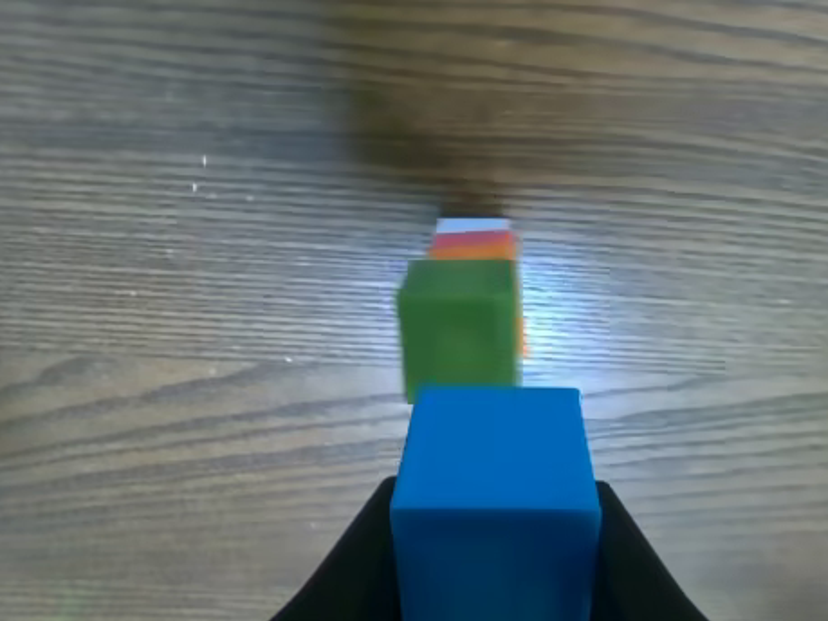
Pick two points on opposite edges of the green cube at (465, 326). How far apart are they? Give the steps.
Actual span ≈ 2.5 cm
Endpoints: (401, 332), (516, 322)
Apparent span = sqrt((516 - 401)^2 + (332 - 322)^2) = 115 px
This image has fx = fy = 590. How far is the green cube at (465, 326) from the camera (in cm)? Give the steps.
Depth = focal length * actual span / apparent span = 590 * 2.5 / 115 = 12.8 cm
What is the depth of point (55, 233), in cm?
22.1
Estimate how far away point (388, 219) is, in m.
0.219
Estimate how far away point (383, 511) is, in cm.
8.7
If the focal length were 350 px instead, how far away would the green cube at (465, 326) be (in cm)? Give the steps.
Depth = focal length * actual span / apparent span = 350 * 2.5 / 115 = 7.6 cm
